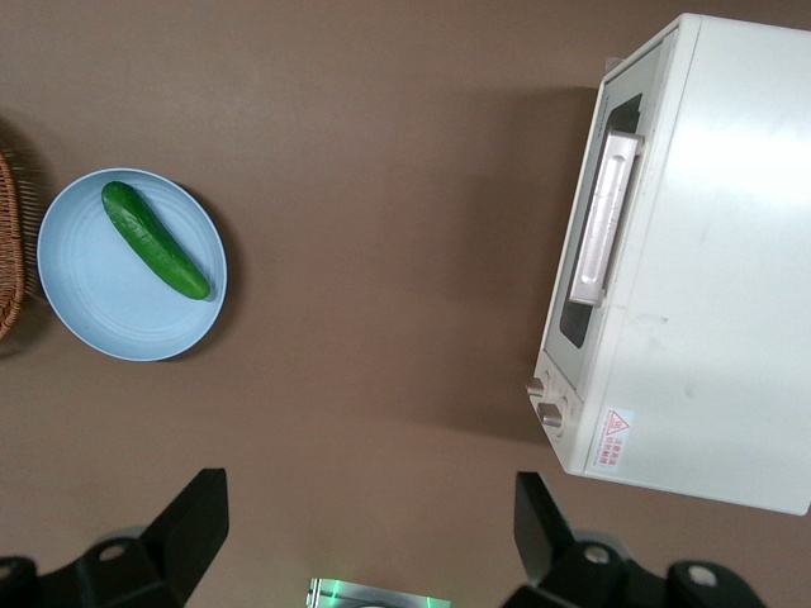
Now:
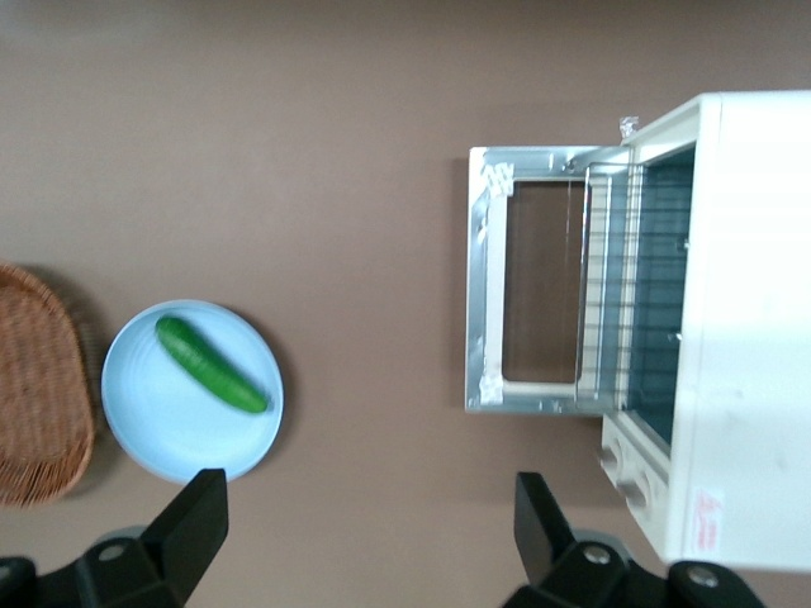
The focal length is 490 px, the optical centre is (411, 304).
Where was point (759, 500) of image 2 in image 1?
[663, 426]
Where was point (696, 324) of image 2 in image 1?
[637, 244]
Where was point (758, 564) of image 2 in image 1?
[654, 483]
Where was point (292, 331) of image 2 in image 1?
[245, 220]
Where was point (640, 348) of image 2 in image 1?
hidden
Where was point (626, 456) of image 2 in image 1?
[553, 384]
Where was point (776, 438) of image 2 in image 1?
[689, 368]
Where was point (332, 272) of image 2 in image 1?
[295, 167]
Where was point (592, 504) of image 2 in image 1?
[514, 437]
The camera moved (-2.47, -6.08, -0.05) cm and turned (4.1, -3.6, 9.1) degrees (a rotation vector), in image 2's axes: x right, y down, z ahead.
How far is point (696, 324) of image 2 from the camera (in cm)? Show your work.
Match in image 1: (637, 244)
Lens distortion: small
Corrected for the turn = (637, 244) rotated by (-4.1, 3.6, -9.1) degrees = (663, 240)
Disparity in y = 240 - 324 = -84 px
Pixels from centre = 240 - 304 = -64 px
Depth = (focal length × move down - pixels from centre × move ahead) / disparity = (490 × (-6.08) - (-64) × (-0.05)) / (-84) = (-2979.2 - 3.2) / (-84) = -2982.4 / (-84) = 35.5 cm
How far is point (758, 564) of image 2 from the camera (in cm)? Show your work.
Match in image 1: (654, 483)
Lens distortion: small
Corrected for the turn = (654, 483) rotated by (-4.1, 3.6, -9.1) degrees = (731, 485)
Disparity in y = 485 - 564 = -79 px
Pixels from centre = 485 - 304 = 181 px
Depth = (focal length × move down - pixels from centre × move ahead) / disparity = (490 × (-6.08) - 181 × (-0.05)) / (-79) = (-2979.2 - (-9.05)) / (-79) = -2970.15 / (-79) = 37.6 cm
